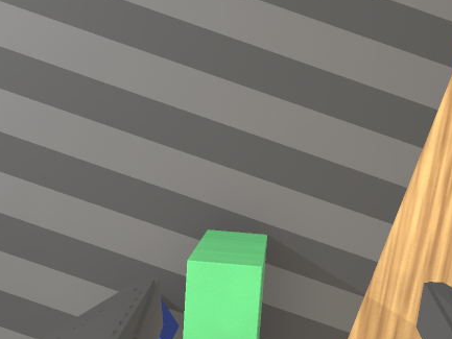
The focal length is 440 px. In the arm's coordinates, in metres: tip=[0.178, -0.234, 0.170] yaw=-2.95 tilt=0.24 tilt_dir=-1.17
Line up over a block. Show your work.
Block: at (222, 323)
Going straight down, the gripper lands at: (288, 220)
Gap right in the image ≈ -0.030 m
Gap up in the image ≈ -0.036 m
Image right, in the arm's axes = (cos(yaw), sin(yaw)) = (cos(-2.95), sin(-2.95)) = (-0.982, -0.190)
Image up, in the arm's axes = (-sin(yaw), cos(yaw)) = (0.190, -0.982)
Move = gap right × image right + gap up × image up = -0.030 × (-0.982, -0.190) + (-0.036) × (0.190, -0.982) = (0.023, 0.041) m
Goal = tip + move = (0.178, -0.234) + (0.023, 0.041) = (0.201, -0.193) m
Length of the move = √(0.023² + 0.041²) = 0.047 m
Lined up already (within 0.02 m)? 0.047 ≥ 0.02, so no
